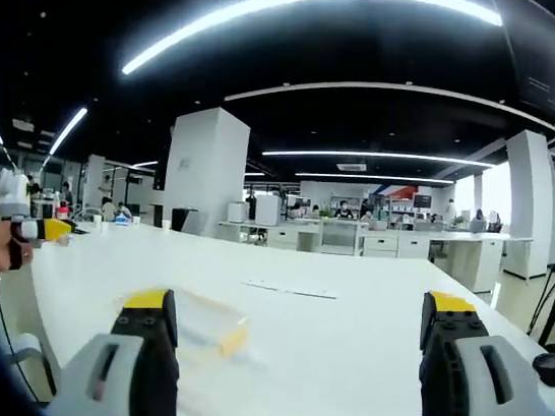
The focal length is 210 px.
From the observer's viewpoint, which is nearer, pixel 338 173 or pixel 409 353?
pixel 409 353

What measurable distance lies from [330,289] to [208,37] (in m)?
2.65

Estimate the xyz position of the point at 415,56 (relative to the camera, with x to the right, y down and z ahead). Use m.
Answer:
(1.547, -1.766, 1.629)

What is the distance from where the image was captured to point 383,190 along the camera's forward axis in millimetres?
5209

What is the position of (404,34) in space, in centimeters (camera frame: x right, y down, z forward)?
(125.5, -181.0, 136.6)

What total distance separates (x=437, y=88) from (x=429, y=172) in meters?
3.51

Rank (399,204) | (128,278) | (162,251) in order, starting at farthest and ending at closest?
1. (399,204)
2. (162,251)
3. (128,278)

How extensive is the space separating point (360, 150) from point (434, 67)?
10.231ft

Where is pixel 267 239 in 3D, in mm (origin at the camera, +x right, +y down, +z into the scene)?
(-125, 402, 2723)

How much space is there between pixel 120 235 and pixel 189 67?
7.886 feet

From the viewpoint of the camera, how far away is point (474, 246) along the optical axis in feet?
6.15

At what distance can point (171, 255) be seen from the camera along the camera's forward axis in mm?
847

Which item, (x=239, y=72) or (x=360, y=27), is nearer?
(x=360, y=27)

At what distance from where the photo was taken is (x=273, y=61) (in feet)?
7.38

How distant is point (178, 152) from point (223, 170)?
3.143ft

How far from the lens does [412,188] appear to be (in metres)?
4.97

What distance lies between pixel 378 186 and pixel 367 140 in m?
1.55

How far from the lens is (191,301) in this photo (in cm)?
32.6

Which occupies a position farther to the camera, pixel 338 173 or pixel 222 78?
pixel 338 173

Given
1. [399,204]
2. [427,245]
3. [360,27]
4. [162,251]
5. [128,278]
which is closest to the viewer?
[128,278]

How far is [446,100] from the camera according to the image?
2.15 m

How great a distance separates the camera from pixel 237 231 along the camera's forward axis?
3233 millimetres

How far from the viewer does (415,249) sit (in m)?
2.06
